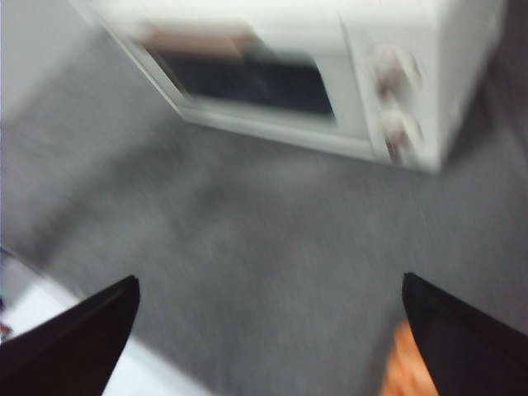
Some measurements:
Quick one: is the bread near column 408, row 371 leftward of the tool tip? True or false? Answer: False
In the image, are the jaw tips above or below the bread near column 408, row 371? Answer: Above
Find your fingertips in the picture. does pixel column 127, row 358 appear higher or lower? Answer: Lower
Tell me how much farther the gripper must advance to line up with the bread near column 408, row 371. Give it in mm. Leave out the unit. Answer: 120
